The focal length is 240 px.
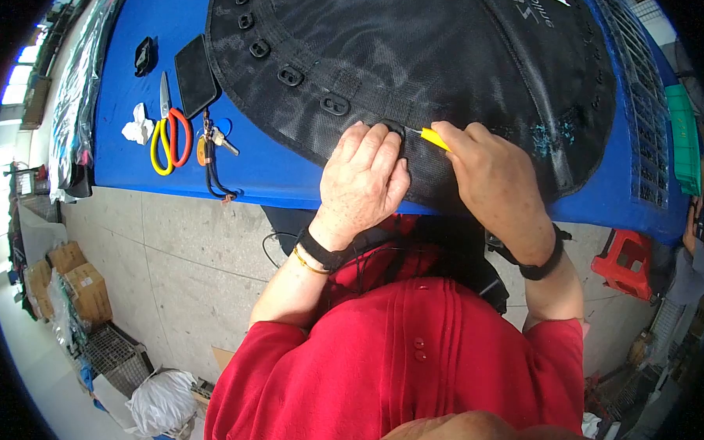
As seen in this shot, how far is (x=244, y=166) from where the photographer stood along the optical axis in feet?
1.058

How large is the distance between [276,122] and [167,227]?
1371mm

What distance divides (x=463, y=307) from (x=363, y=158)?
19.7 centimetres

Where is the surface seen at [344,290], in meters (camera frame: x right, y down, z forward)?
(-0.014, 0.122, 0.407)

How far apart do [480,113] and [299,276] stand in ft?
1.114

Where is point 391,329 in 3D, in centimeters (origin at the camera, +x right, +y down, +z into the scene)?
(3.7, 10.3, 20.9)

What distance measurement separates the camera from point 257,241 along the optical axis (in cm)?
112.6

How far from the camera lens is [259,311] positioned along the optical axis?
13.32 inches

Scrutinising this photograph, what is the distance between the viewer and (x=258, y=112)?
288 mm

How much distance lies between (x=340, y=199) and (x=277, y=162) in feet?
0.362

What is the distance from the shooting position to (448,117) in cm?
28.2

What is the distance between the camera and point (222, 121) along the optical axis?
0.310 meters

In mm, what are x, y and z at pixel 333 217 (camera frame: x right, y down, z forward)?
(-23, -3, 302)

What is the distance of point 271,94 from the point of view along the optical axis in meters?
0.288

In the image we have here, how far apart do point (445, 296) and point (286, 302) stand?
21.7 centimetres

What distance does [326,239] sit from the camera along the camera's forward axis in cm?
30.9

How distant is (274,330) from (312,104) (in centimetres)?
31.6

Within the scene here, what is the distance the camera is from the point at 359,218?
0.293 meters
